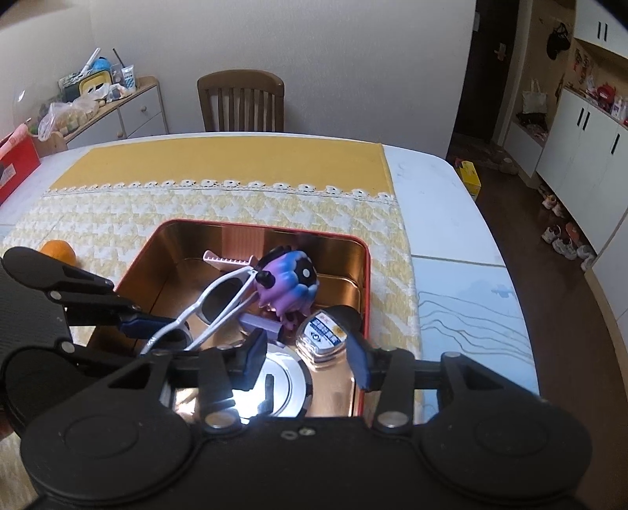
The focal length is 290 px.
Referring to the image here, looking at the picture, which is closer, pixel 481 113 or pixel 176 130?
pixel 176 130

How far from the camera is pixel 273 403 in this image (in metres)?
0.17

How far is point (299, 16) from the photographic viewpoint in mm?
783

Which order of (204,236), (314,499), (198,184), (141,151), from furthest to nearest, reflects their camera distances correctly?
(141,151), (198,184), (204,236), (314,499)

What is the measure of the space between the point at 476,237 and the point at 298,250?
9.79 inches

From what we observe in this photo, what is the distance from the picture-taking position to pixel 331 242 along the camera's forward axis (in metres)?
0.23

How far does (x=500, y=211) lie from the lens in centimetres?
163.2

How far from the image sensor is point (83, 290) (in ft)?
0.47

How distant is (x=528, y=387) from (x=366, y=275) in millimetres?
198

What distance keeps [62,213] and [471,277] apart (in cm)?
61.9

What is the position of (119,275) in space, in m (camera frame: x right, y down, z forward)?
(-0.210, 0.009, 0.280)

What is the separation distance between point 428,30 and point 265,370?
1217 millimetres

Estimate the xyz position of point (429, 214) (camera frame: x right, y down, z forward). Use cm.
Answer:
(15.8, -6.9, 35.5)

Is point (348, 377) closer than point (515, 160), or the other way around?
point (348, 377)

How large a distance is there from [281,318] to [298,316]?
0.047 ft

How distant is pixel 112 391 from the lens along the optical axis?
2.25 inches

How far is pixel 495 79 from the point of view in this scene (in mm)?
1915

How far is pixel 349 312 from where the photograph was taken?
0.23m

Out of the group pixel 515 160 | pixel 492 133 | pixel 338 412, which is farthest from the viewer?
pixel 492 133

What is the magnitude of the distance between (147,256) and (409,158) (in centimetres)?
43.0

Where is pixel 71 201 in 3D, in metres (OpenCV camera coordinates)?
(-0.423, -0.119, 0.387)

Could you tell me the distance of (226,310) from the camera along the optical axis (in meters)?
0.21
